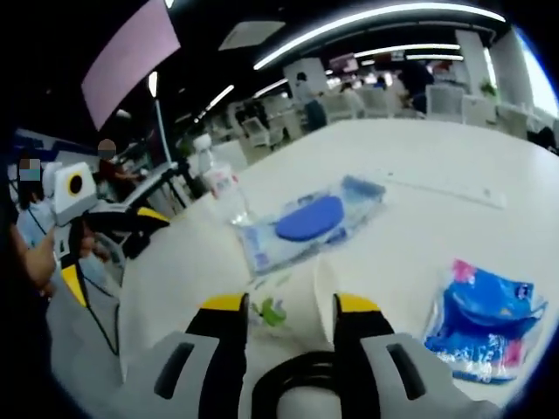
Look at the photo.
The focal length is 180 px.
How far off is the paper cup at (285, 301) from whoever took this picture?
Approx. 11.5 cm.
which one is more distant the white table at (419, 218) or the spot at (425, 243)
The white table at (419, 218).
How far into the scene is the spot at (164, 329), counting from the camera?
Approx. 18.0 cm.
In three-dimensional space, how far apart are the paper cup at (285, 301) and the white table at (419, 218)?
Approx. 20.4 cm.
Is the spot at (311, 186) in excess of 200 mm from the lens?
Yep.
